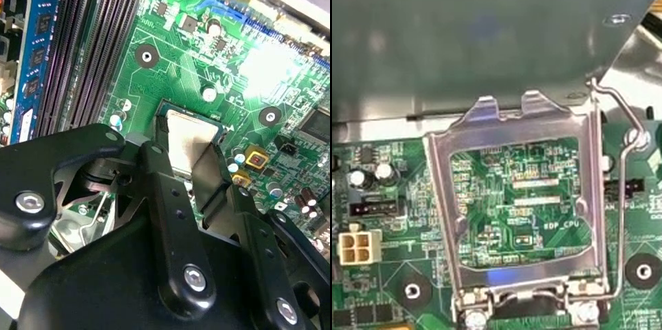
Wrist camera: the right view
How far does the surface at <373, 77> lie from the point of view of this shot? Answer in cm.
13
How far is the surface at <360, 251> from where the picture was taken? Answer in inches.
6
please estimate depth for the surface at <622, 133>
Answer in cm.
17
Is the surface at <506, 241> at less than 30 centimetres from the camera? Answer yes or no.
yes
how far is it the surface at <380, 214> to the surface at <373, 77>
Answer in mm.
48
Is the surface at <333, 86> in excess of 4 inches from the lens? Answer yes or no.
yes
